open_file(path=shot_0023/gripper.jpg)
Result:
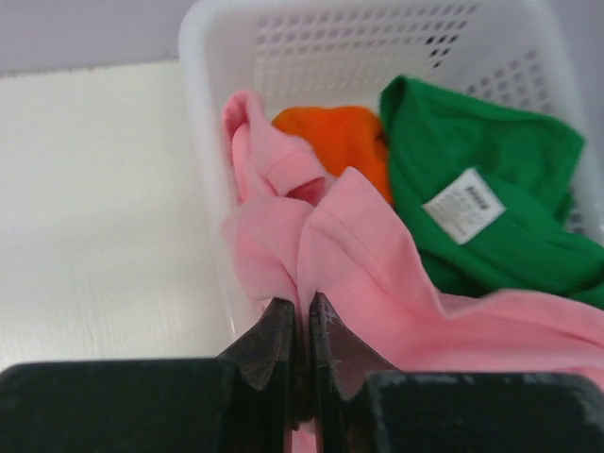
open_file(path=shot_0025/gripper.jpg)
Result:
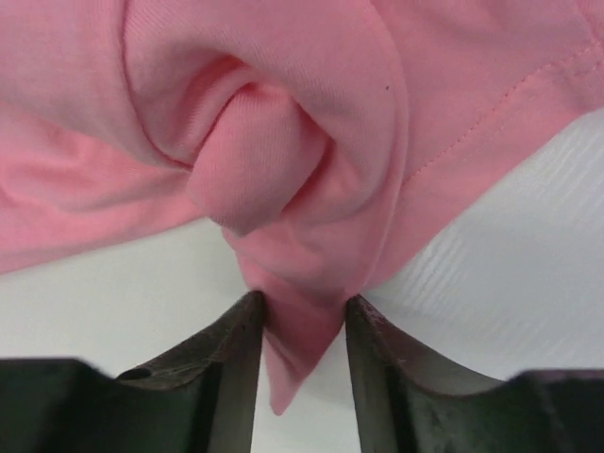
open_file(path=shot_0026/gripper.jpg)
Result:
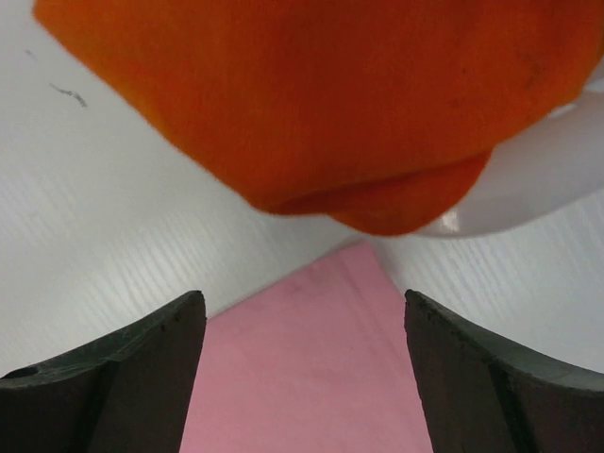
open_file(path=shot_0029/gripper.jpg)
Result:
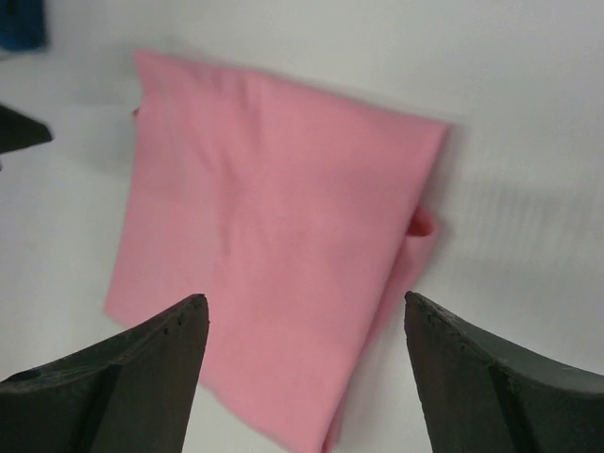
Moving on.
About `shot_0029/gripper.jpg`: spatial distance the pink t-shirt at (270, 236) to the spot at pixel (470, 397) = 19.1 cm.
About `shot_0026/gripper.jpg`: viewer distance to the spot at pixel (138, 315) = 21.1 cm.
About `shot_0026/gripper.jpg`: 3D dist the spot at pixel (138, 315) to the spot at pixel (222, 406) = 6.6 cm.
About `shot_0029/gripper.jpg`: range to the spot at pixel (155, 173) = 31.8 cm.
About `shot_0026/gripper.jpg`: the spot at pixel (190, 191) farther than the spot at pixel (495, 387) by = 11.6 cm.
